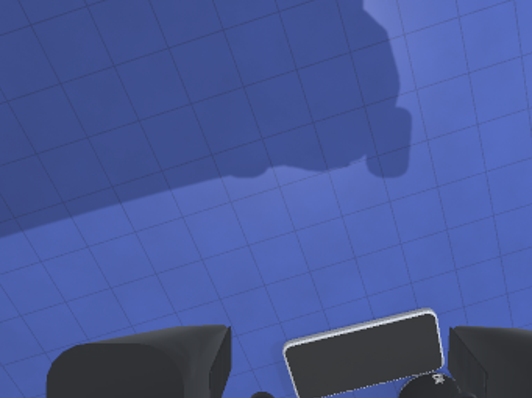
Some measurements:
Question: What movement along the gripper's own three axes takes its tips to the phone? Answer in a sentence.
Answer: My fingers reach the phone once I move 47 millimetres right, 149 millimetres down and 297 millimetres forward.

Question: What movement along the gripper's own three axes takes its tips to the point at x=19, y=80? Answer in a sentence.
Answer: My fingers reach the point at x=19, y=80 once I move 227 millimetres left, 105 millimetres up and 229 millimetres forward.

